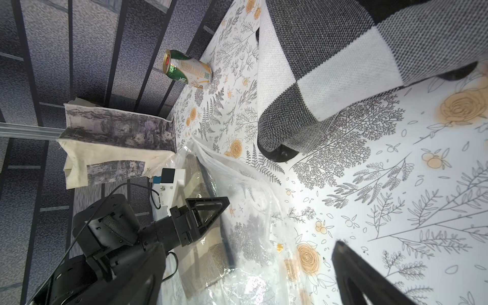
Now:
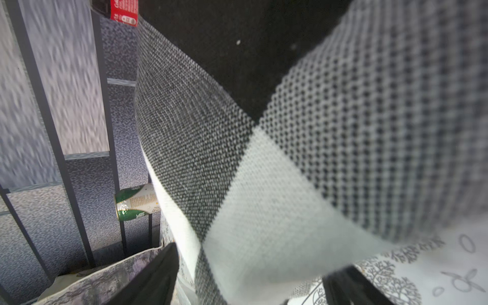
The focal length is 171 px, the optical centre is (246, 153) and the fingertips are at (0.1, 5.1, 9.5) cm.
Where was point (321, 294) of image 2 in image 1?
[315, 155]
